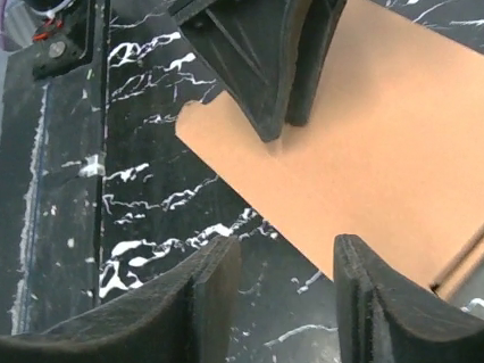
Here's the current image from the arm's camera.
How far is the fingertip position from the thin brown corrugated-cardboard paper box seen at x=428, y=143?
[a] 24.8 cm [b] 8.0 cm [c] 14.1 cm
[c]

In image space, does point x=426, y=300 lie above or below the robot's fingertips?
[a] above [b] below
[b]

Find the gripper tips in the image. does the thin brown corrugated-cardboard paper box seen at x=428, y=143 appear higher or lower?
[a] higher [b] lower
[a]

